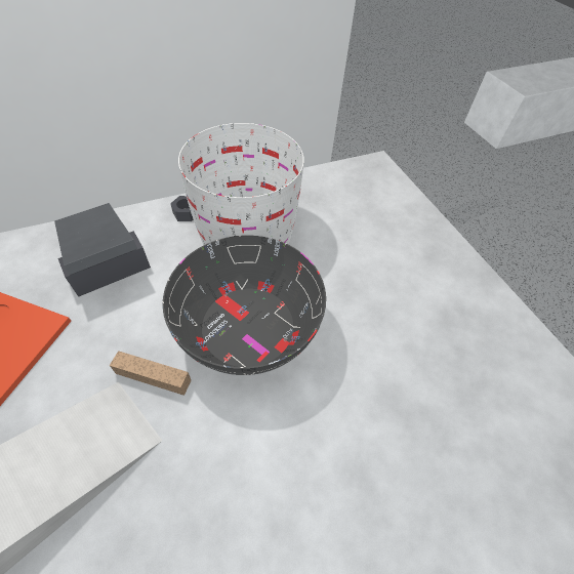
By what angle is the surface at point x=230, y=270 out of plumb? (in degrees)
31
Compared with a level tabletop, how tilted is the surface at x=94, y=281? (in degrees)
90
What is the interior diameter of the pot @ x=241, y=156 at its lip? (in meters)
0.16
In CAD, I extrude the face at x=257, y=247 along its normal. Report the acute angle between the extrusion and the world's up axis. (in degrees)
77
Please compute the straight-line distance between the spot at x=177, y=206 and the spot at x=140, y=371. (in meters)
0.29
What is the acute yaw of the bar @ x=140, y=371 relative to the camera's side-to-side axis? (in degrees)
16
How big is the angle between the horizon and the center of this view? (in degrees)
53
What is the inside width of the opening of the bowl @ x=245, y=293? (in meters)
0.18
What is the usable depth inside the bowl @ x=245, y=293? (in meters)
0.07
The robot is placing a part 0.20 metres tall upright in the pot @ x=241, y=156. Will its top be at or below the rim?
no
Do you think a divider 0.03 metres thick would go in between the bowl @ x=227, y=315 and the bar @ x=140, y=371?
no
